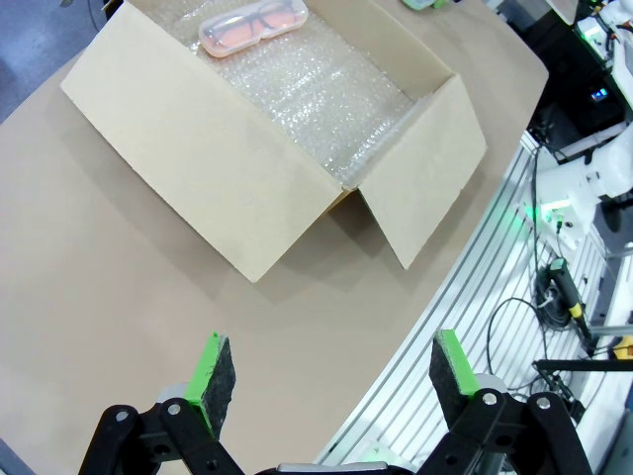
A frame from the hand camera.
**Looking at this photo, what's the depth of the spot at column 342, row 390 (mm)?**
407 mm

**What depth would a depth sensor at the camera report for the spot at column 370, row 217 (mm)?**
457 mm

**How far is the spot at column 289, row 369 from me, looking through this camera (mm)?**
394 mm

